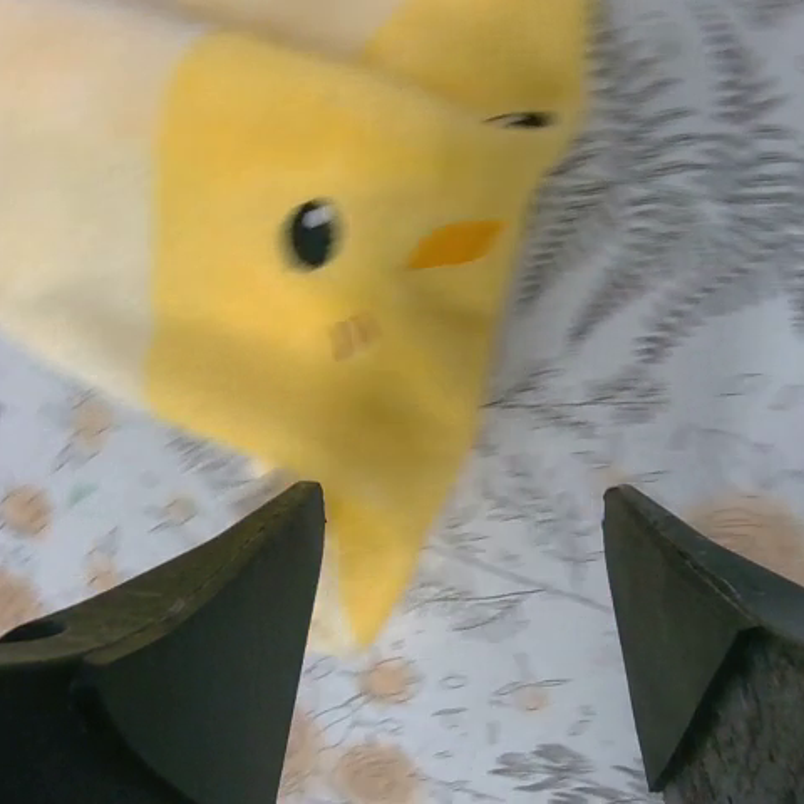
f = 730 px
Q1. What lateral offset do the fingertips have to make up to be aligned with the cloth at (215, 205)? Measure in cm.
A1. left: 7.2 cm

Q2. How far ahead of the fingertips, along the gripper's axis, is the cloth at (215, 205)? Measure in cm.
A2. 9.6 cm

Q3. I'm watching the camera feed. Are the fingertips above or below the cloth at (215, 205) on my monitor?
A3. below

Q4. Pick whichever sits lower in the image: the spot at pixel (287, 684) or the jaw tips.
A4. the spot at pixel (287, 684)

